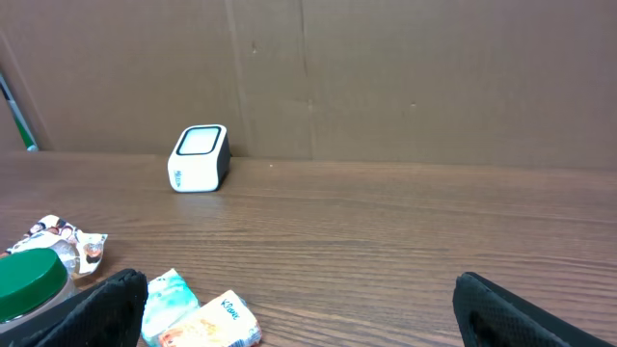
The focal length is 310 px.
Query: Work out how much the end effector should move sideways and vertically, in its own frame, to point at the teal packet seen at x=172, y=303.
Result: left by 126 mm and down by 161 mm
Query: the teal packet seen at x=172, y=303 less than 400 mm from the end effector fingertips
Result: yes
